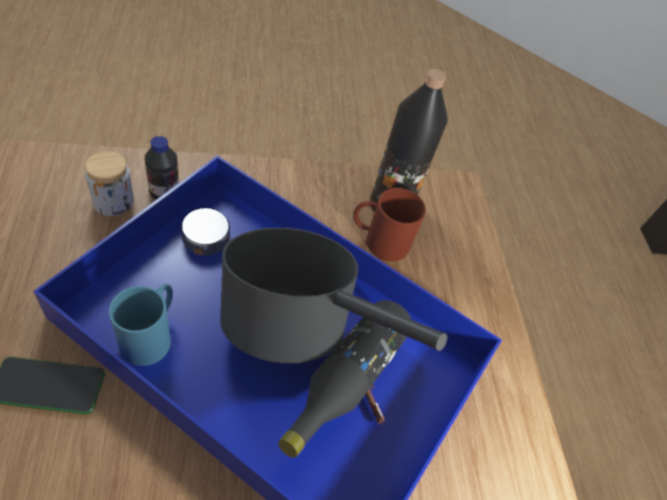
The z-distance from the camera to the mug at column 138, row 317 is 894 mm.
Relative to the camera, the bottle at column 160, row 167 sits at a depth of 1009 mm.
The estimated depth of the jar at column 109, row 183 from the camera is 972 mm.
